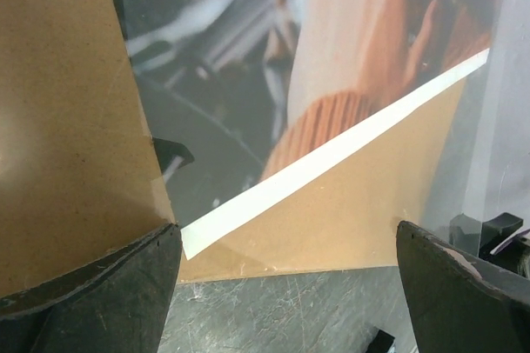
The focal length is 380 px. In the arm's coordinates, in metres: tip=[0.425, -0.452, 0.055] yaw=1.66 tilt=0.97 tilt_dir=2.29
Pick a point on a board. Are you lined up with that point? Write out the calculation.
Board: at (20, 147)
Spot straight below the gripper: (222, 205)
Gap right in the picture ≈ -0.071 m
Gap up in the picture ≈ 0.044 m
Picture right, in the arm's axes = (cos(yaw), sin(yaw)) = (cos(1.66), sin(1.66)) = (-0.089, 0.996)
Picture up, in the arm's axes = (-sin(yaw), cos(yaw)) = (-0.996, -0.089)
Move = gap right * picture right + gap up * picture up = -0.071 * (-0.089, 0.996) + 0.044 * (-0.996, -0.089) = (-0.038, -0.075) m
New position = tip + move = (0.425, -0.452) + (-0.038, -0.075) = (0.387, -0.527) m
Length of the move = sqrt((-0.038)^2 + (-0.075)^2) = 0.084 m
Lined up (within 0.02 m)? 0.084 >= 0.02, so no
